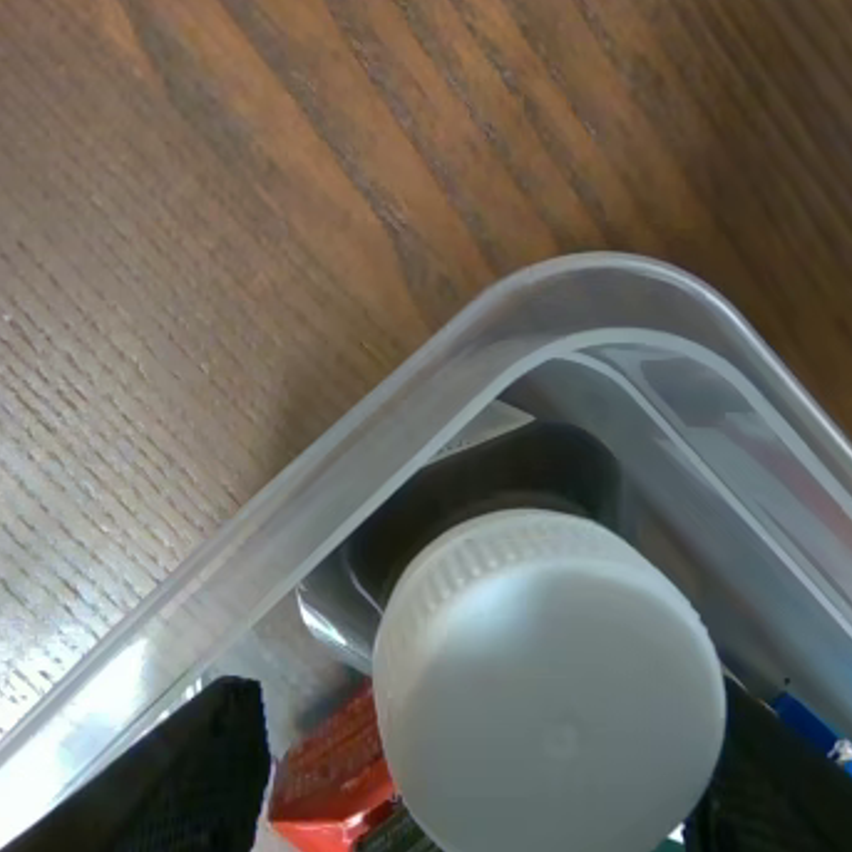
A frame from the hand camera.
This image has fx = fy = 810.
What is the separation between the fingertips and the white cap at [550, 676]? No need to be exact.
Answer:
0.03 m
